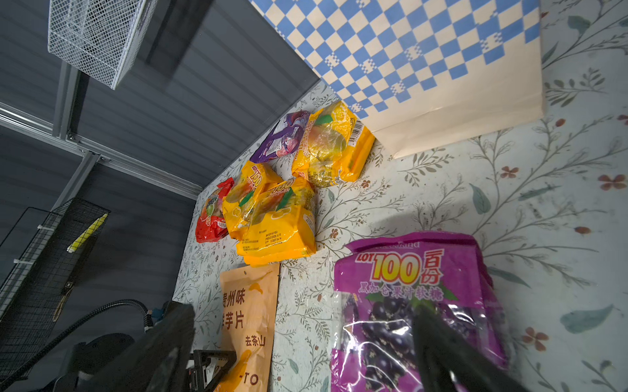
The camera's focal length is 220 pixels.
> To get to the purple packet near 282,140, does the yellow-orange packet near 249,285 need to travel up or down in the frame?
up
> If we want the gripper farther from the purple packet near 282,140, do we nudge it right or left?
right
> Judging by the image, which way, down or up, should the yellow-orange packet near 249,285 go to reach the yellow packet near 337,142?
up
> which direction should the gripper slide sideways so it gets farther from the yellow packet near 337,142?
left
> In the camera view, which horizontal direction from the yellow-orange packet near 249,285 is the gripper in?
right
